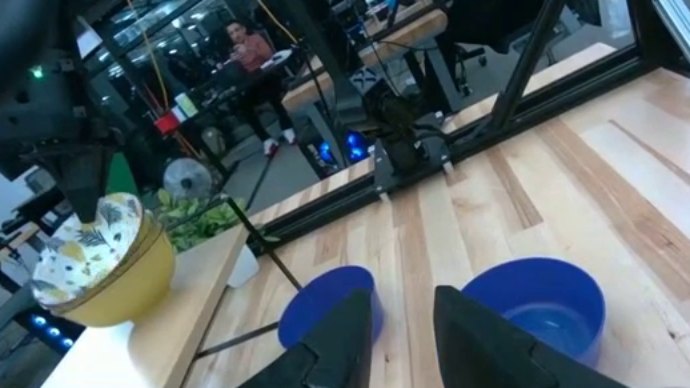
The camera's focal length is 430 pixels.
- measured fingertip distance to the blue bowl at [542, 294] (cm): 28.9
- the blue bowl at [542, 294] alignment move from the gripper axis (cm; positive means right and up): 13.7, -11.5
